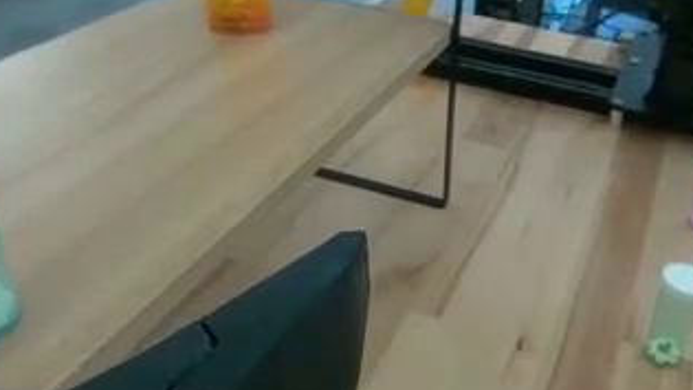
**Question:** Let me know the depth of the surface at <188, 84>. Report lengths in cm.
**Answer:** The camera sees the surface at <188, 84> at a depth of 39.9 centimetres.

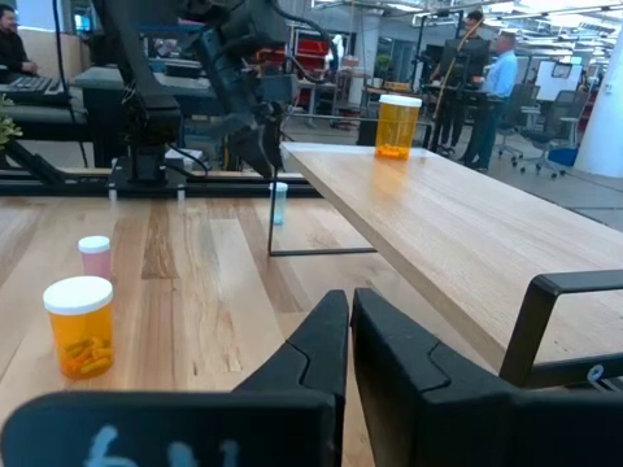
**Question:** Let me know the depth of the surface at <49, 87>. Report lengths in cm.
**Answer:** The camera sees the surface at <49, 87> at a depth of 113.4 centimetres.

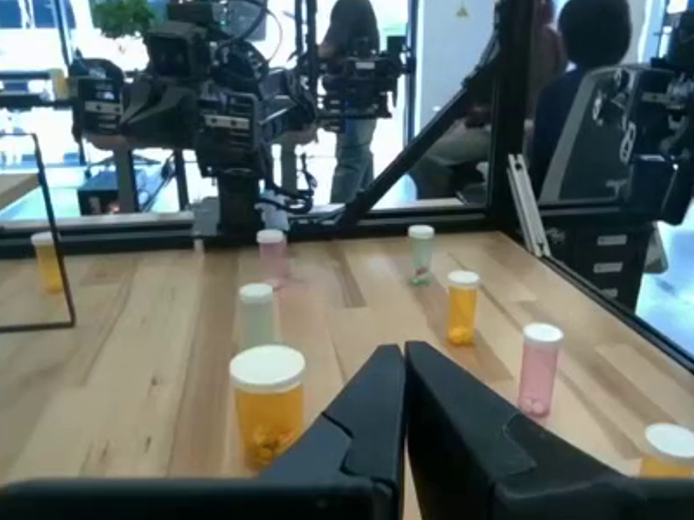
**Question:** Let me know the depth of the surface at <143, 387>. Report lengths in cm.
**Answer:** The camera sees the surface at <143, 387> at a depth of 43.3 centimetres.

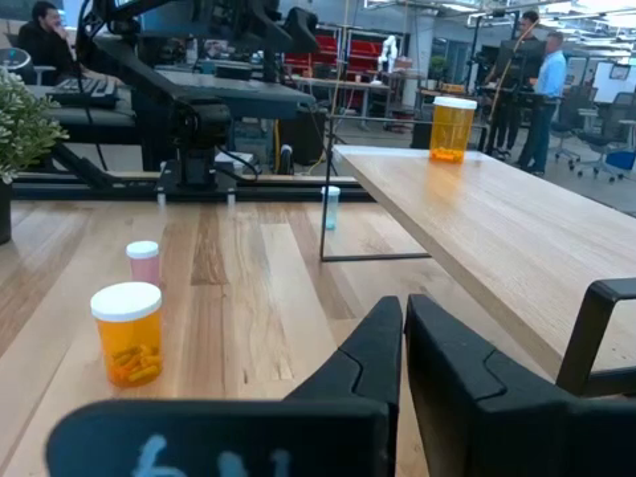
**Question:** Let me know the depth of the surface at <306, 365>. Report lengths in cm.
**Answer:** The camera sees the surface at <306, 365> at a depth of 36.4 centimetres.

